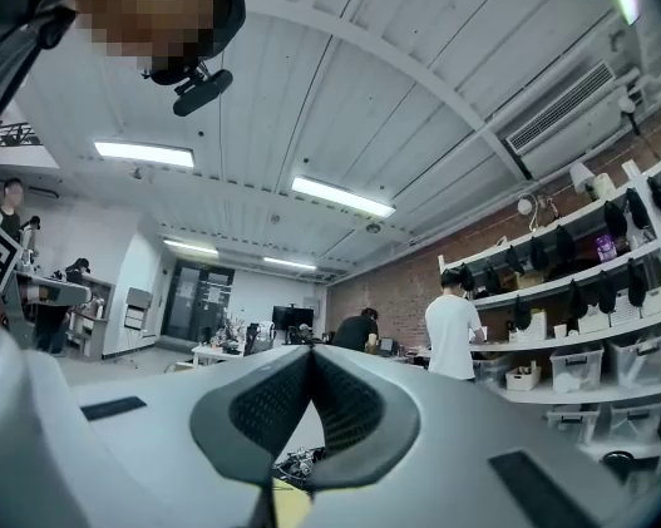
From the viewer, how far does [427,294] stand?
281.0 cm

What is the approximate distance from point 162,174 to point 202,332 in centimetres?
221.5

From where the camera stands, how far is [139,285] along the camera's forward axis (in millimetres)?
2769

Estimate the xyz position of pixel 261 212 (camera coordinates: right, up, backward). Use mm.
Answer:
(-1128, 841, -2878)

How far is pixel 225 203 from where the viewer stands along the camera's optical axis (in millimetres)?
2611

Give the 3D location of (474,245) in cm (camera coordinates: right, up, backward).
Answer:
(191.9, 21.9, -220.0)

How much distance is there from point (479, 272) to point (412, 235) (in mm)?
1597

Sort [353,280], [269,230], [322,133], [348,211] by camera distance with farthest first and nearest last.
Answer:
[353,280]
[269,230]
[348,211]
[322,133]

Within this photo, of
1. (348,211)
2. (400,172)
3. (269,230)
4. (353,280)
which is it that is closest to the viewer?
(400,172)

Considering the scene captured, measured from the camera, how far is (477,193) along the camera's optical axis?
7.072 feet

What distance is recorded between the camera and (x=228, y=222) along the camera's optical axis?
3168 mm

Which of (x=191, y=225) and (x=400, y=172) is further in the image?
(x=191, y=225)

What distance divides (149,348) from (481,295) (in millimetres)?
6183

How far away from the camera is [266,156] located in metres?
1.799

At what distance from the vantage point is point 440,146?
1.595 metres

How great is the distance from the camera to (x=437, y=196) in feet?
7.581

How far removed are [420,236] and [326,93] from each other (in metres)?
2.585

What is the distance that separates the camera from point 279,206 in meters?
2.462

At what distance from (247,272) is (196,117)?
4.278 meters

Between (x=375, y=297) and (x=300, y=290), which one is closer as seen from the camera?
(x=375, y=297)

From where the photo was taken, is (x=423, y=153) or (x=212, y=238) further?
(x=212, y=238)

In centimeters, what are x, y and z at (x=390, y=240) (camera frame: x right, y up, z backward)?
(113.3, 43.8, -346.0)

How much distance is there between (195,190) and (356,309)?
13.118 feet
